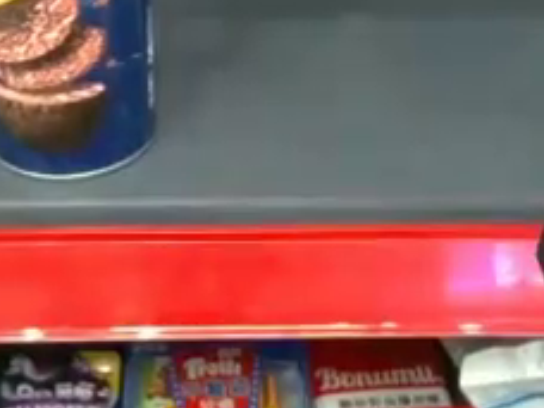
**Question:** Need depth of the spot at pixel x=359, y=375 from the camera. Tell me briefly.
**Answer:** Maybe 686 millimetres.

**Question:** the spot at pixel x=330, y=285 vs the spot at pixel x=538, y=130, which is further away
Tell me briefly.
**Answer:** I think the spot at pixel x=538, y=130.

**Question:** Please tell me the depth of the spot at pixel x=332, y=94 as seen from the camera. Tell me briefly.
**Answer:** The spot at pixel x=332, y=94 sits about 327 millimetres away.

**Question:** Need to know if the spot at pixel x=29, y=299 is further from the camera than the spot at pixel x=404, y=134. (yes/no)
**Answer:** No.

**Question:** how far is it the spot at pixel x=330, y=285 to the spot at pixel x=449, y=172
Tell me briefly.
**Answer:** About 62 millimetres.

